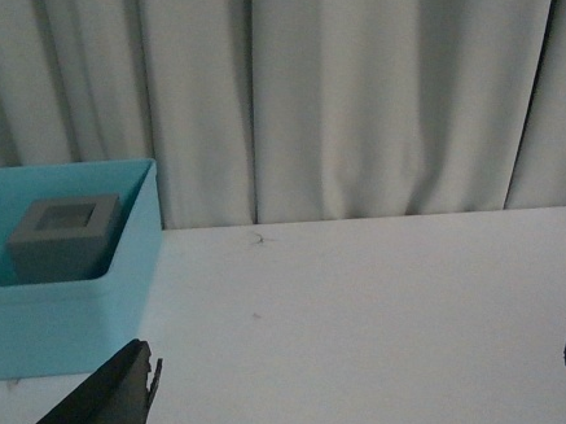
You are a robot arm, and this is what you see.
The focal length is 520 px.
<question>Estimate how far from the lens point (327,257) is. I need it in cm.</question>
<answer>59.8 cm</answer>
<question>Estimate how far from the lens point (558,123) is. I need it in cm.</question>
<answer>59.7 cm</answer>
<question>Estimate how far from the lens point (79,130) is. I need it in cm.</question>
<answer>59.2 cm</answer>
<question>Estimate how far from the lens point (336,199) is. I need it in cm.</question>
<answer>65.9 cm</answer>
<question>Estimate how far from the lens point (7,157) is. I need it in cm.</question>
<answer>61.4 cm</answer>
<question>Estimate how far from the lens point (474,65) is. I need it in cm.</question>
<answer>55.6 cm</answer>
